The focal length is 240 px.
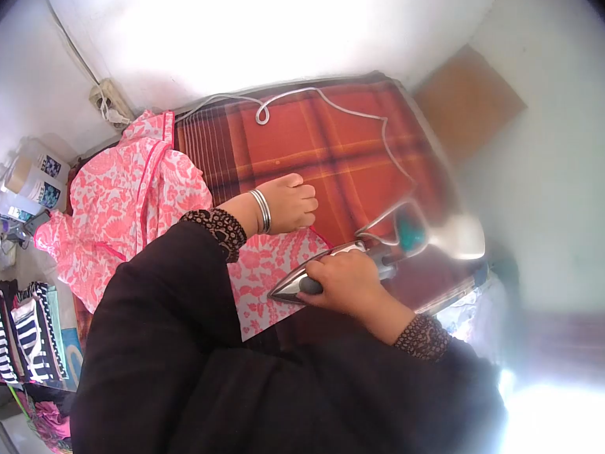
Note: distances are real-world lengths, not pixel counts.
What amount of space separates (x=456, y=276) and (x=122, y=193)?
0.761m

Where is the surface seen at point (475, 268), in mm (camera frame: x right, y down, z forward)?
(431, 96, 481)

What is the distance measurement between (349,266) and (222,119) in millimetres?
456

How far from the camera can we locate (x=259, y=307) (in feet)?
1.403

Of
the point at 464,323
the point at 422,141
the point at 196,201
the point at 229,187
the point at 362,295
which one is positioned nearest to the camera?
the point at 362,295

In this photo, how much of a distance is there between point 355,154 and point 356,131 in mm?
69

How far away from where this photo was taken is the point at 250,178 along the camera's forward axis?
49.3cm

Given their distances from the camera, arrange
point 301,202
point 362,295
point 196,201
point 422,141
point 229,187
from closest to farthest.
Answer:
point 362,295 < point 301,202 < point 196,201 < point 229,187 < point 422,141

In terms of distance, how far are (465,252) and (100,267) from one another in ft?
2.628

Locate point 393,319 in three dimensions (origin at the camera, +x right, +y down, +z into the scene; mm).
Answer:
(129, 128, 306)

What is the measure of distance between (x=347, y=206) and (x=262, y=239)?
185mm

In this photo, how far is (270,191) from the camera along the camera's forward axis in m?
0.362

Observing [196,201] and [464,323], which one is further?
[464,323]

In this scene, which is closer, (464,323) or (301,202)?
(301,202)

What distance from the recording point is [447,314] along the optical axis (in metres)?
0.694

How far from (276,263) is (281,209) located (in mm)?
133

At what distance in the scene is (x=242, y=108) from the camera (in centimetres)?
53.4

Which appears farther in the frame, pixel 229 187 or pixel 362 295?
pixel 229 187

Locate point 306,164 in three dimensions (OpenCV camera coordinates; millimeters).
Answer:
(9, -135, 513)

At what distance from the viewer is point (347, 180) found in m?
0.509

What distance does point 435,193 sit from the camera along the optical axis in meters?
0.526

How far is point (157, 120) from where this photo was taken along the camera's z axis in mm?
465

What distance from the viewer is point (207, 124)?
0.517 meters
